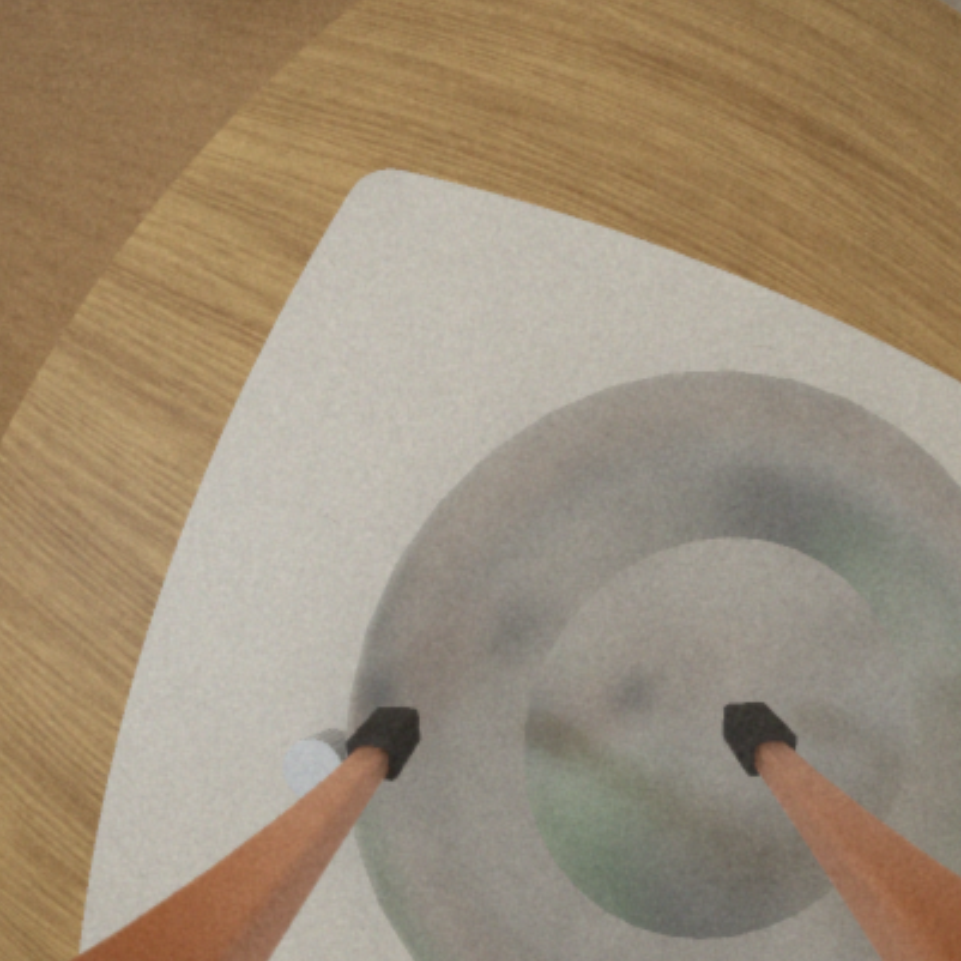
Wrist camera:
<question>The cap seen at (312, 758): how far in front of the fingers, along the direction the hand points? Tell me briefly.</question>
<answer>The gripper's remaining advance to be level with the cap seen at (312, 758) is 2 centimeters.</answer>
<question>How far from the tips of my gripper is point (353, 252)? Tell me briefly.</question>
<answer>Point (353, 252) lies roughly 18 centimeters from the fingertips.</answer>
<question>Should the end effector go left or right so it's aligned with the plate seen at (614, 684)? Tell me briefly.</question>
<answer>The plate seen at (614, 684) lies to the gripper's right.</answer>
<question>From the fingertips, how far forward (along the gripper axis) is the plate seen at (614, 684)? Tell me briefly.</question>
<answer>The approach depth from the fingertips to the plate seen at (614, 684) is about 5 centimeters.</answer>
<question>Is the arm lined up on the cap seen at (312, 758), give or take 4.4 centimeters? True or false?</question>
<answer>False.</answer>
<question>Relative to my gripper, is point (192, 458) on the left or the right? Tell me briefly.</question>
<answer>To grasp point (192, 458), the jaws have to slide left.</answer>
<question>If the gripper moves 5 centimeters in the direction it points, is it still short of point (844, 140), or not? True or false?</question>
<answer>True.</answer>
